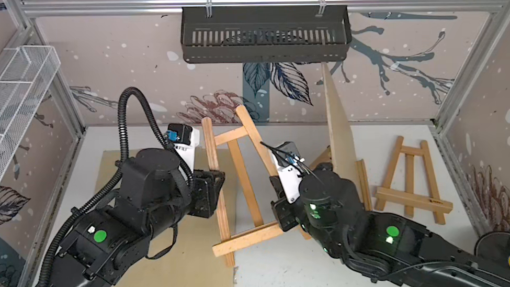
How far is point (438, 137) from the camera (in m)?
1.25
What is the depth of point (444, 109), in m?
1.21
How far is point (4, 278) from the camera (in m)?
0.91
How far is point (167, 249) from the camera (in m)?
0.56
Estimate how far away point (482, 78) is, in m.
1.09
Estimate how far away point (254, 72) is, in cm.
113.8
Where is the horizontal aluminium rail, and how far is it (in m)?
(321, 7), 0.916 m
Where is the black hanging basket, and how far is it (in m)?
(215, 34), 1.078 m
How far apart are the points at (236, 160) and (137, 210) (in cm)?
28.0
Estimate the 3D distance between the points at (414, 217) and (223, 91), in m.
0.66
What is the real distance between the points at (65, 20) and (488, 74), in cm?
114.8
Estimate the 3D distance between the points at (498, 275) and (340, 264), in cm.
50.3
